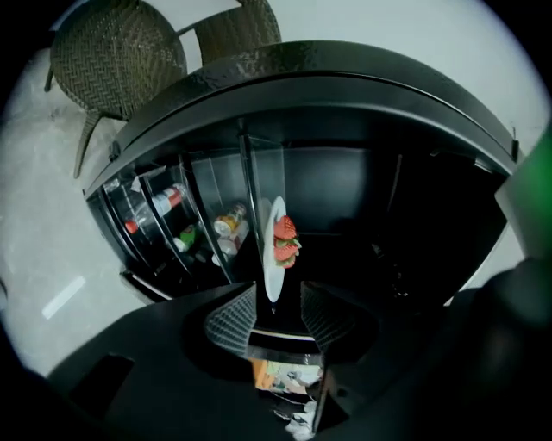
Query: Tell me the distance from the viewpoint to the strawberries @ column 285, row 245.
A. 178 millimeters
B. 585 millimeters
C. 323 millimeters
D. 1061 millimeters
Result: A.
Query: What's the 3D distance the strawberries @ column 285, row 245 to the surface at column 308, row 195?
A. 156 millimeters
B. 240 millimeters
Result: B.
Query: is the camera less than 200 millimeters away from the surface at column 308, row 195
A. No
B. Yes
Result: A.
Query: How much further from the camera does the surface at column 243, row 201 appear to be than the surface at column 246, row 123?
A. 244 millimeters
B. 345 millimeters
Result: B.
Query: camera to the surface at column 358, row 190 distance pls
A. 343 millimeters
B. 207 millimeters
Result: A.
Query: The surface at column 280, row 245 nearer to the lens than the surface at column 239, row 195?
A. No
B. Yes
Result: B.
Query: How far would I have to move to get from the surface at column 358, row 190 to the surface at column 280, row 245 in a straight line?
A. 526 millimeters
B. 186 millimeters
C. 313 millimeters
Result: C.
